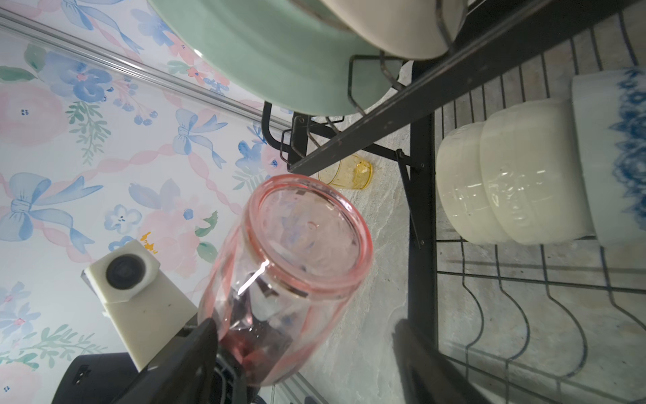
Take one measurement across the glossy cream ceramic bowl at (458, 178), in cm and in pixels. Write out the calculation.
True size ≈ 10.0 cm
Edges: (454, 130), (481, 243)
Apparent size = √((481 - 454)² + (243 - 130)²) = 116 px
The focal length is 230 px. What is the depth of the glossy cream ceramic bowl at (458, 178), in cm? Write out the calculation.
Distance = focal length × true size / apparent size = 230 × 10.0 / 116 = 19.8 cm
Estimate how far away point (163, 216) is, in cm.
62.4
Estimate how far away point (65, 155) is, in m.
0.547
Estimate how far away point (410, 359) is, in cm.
8.1
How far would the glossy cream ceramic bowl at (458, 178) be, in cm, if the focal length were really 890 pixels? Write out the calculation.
Distance = focal length × true size / apparent size = 890 × 10.0 / 116 = 76.7 cm
